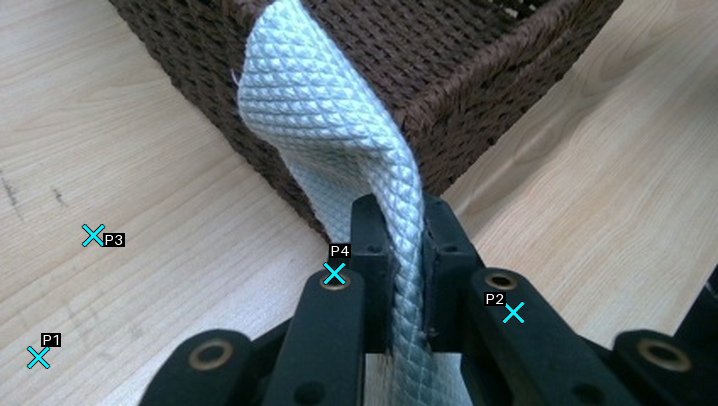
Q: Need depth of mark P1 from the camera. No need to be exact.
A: 177 mm.
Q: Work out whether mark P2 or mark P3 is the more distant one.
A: Mark P3.
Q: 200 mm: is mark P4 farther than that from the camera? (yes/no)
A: No.
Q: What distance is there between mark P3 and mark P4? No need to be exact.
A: 196 mm.
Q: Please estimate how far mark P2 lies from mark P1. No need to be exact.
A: 222 mm.
